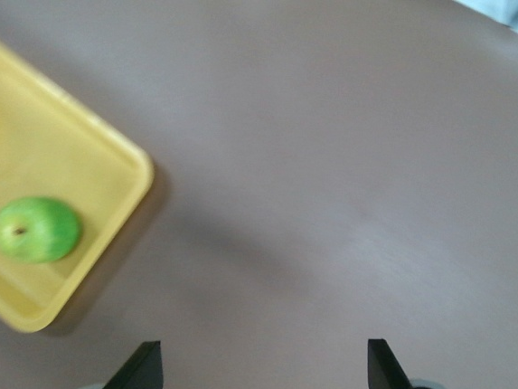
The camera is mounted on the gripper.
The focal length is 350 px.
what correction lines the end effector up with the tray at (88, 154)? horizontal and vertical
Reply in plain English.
To center the tray on the tool axis, the gripper moves 25 cm left and 11 cm up.
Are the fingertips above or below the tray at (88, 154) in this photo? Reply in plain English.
The fingertips appear below the tray at (88, 154) in the photo.
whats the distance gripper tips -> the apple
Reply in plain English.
Straight-line range from the fingertips to the apple: 35 cm.
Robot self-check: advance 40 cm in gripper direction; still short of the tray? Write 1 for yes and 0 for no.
0
